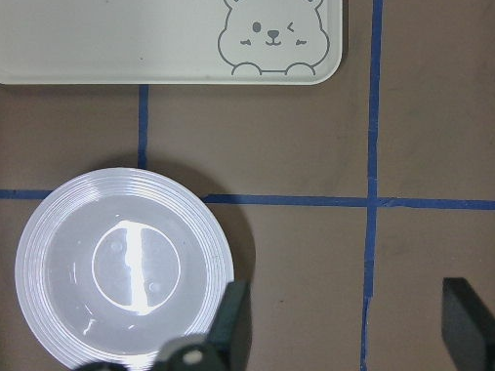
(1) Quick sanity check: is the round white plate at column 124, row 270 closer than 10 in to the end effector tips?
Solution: no
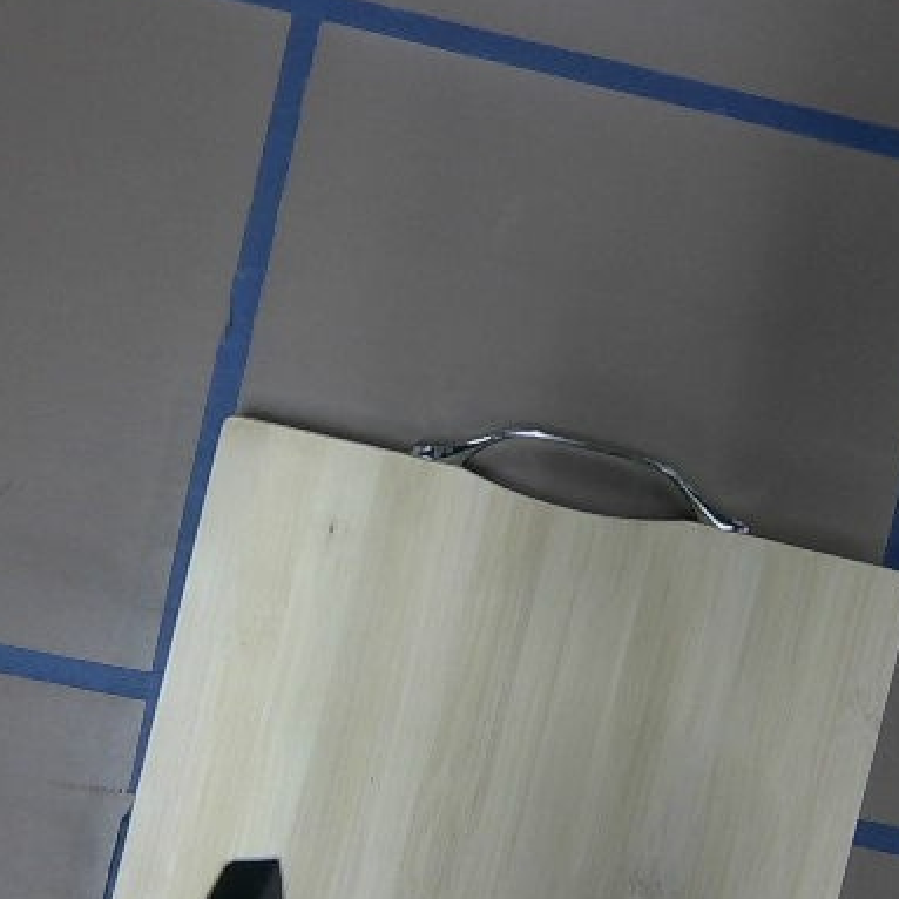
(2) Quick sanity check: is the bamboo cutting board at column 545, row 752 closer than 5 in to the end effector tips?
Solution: no
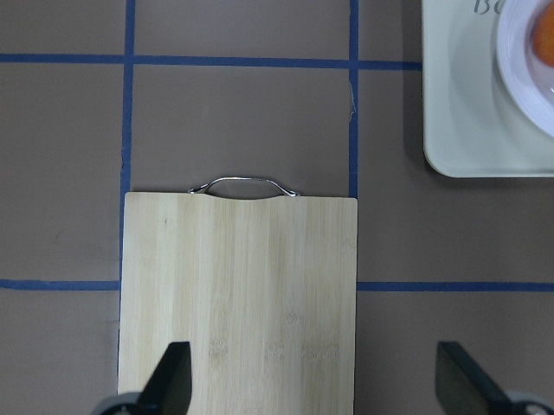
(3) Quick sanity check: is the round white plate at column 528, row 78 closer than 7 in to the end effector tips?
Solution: no
